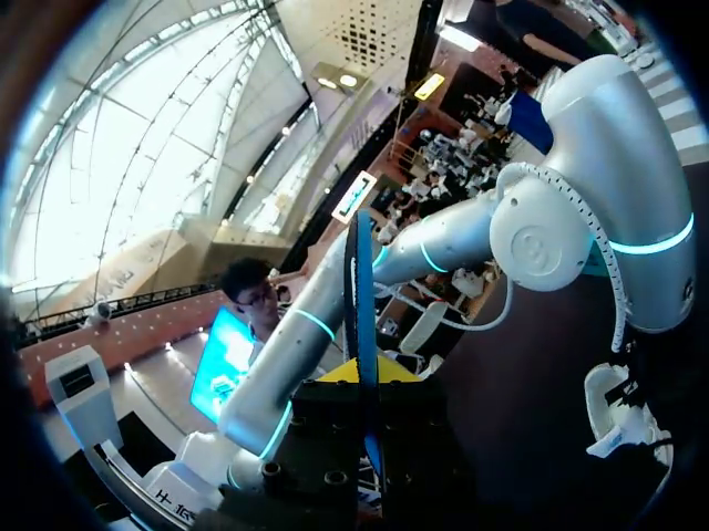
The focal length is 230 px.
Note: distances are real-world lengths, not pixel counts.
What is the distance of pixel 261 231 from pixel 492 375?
677.5 cm

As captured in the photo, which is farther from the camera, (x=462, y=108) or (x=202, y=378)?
(x=462, y=108)

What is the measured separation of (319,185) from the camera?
6676 mm

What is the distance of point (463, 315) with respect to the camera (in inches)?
61.79

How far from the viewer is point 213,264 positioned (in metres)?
4.877

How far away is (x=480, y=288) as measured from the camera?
2377mm

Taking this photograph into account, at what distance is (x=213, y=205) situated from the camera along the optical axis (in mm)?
4221

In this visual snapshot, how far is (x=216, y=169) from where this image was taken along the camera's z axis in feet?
12.354

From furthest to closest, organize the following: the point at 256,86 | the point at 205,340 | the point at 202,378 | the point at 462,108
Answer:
the point at 462,108, the point at 256,86, the point at 205,340, the point at 202,378

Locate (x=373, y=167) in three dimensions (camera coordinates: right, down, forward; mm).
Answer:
(117, -3260, 6761)

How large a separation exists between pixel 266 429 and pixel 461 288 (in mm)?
2470

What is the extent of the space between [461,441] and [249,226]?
21.229 feet

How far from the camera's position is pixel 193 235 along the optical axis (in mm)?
3989

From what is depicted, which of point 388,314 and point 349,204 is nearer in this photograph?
point 388,314

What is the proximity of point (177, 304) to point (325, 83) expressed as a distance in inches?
240.05

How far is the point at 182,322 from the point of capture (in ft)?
8.339

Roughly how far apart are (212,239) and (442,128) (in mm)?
6801

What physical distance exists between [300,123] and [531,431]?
21.609 feet

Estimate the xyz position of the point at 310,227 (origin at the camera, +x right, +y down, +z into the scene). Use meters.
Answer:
(-1.868, -1.414, 7.102)

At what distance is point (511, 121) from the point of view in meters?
2.103

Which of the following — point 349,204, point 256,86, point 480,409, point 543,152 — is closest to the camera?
point 480,409

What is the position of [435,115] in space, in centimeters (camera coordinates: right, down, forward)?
(189.2, -451.1, 542.6)

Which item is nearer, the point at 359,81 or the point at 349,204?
the point at 359,81
